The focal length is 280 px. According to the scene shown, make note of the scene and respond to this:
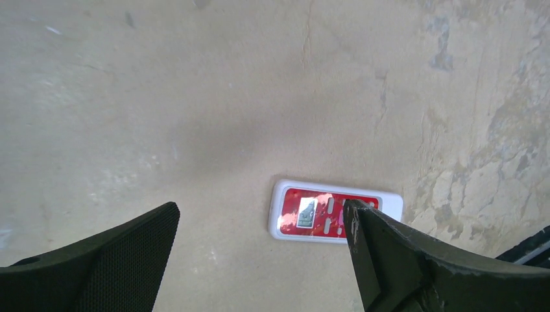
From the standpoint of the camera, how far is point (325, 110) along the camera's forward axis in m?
0.265

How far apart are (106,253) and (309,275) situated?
0.746 feet

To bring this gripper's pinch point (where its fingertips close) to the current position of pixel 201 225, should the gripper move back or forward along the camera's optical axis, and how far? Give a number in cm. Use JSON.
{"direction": "forward", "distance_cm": 9.7}

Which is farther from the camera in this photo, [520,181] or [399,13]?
[520,181]

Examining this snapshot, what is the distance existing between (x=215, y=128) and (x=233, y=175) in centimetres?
4.4

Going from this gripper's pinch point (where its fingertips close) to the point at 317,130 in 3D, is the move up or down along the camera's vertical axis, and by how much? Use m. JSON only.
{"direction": "up", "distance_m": 0.050}

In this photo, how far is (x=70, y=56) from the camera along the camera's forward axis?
210mm

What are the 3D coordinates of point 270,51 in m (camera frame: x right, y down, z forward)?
(-0.008, -0.095, 0.247)

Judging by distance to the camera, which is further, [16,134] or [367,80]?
[367,80]

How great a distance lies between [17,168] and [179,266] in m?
0.144

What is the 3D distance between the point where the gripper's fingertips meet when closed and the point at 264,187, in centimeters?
10.8

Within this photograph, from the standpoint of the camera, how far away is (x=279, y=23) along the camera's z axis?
24.7 cm

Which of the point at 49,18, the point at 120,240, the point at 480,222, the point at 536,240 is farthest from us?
the point at 536,240

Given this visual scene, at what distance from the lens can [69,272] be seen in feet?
0.220

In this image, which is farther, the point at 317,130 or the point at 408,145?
the point at 408,145

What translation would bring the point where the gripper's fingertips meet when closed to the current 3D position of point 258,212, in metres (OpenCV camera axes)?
(-0.011, 0.026, 0.109)

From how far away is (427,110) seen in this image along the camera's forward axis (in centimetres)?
29.3

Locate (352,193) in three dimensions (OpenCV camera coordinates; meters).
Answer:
(0.068, 0.032, 0.260)

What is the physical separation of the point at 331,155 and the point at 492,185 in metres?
0.213

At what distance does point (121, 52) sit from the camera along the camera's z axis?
0.716ft

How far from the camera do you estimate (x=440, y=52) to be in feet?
0.957

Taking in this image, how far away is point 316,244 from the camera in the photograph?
0.274m

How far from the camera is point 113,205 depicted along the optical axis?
0.226 m

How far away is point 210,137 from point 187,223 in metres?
0.078

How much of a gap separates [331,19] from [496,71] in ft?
0.680

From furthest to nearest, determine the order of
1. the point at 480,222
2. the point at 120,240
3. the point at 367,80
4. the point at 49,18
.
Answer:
the point at 480,222 → the point at 367,80 → the point at 49,18 → the point at 120,240

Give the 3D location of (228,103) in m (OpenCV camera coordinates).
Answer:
(-0.044, -0.047, 0.242)
